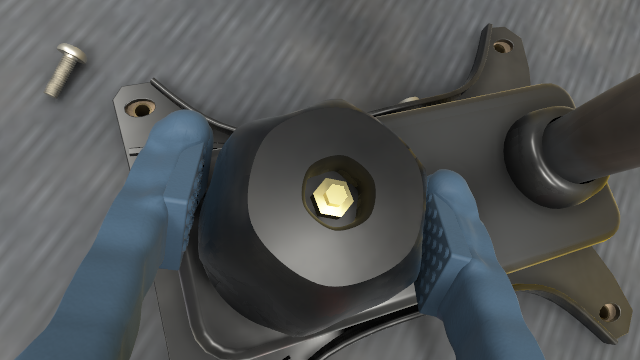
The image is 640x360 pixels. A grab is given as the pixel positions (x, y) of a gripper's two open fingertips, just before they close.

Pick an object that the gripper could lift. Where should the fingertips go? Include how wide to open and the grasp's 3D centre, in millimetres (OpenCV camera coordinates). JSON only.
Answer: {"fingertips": [[30, 51], [97, 94]], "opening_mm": 35, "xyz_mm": [-115, -48, 192]}

